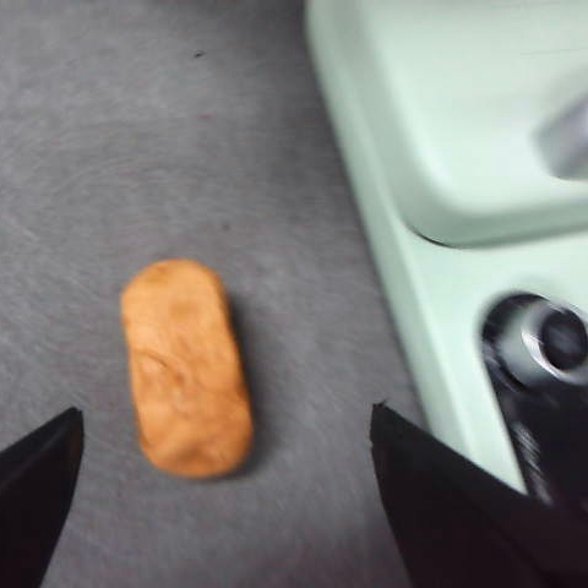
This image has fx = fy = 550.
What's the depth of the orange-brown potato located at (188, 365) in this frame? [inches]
8.9
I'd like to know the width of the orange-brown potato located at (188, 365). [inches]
1.8
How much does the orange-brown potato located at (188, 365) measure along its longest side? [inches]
3.7
